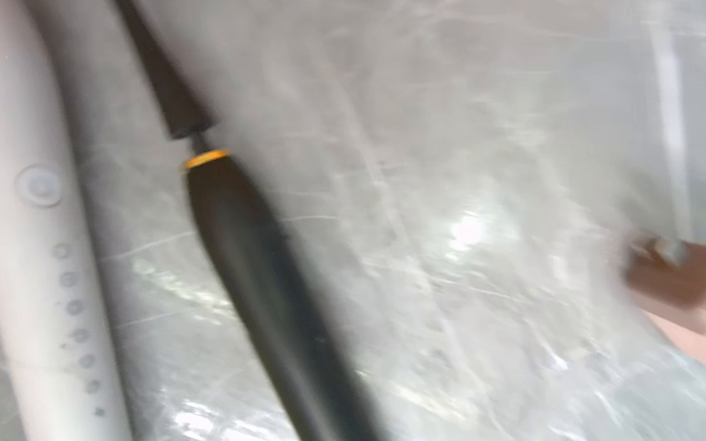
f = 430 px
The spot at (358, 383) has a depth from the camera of 6.3 inches.
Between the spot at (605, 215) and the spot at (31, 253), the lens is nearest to the spot at (31, 253).
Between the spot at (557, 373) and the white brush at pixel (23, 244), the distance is 7.2 inches.
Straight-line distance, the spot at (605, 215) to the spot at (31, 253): 7.4 inches.
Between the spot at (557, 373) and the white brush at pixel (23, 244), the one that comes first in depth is the white brush at pixel (23, 244).
